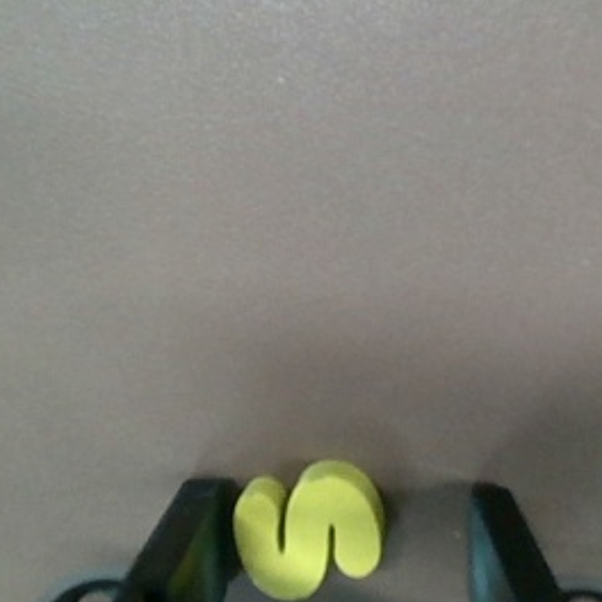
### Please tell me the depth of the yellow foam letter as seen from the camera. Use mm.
148 mm.

